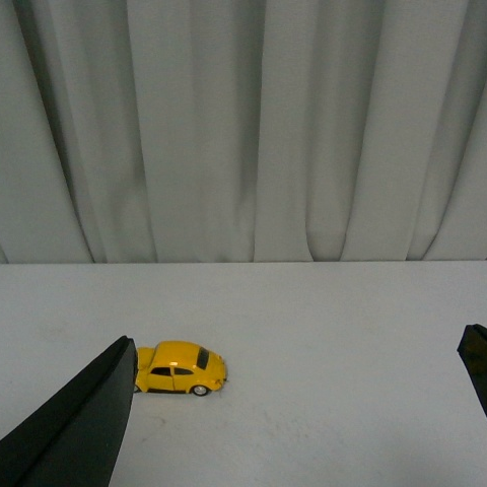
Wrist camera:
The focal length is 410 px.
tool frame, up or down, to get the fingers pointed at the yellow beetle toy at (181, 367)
You'd move down.
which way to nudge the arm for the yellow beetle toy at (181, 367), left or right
Left for the yellow beetle toy at (181, 367).
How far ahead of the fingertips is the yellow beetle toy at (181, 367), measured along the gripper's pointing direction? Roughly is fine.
20 centimetres forward.
